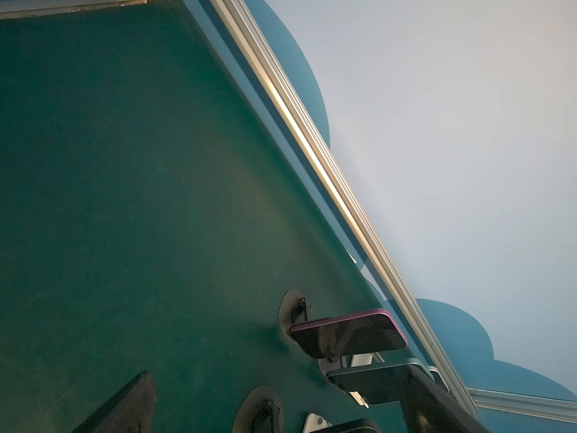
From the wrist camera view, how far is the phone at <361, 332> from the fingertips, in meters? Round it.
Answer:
0.24 m
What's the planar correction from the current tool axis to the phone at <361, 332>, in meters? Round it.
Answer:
right: 0.11 m, then down: 0.15 m
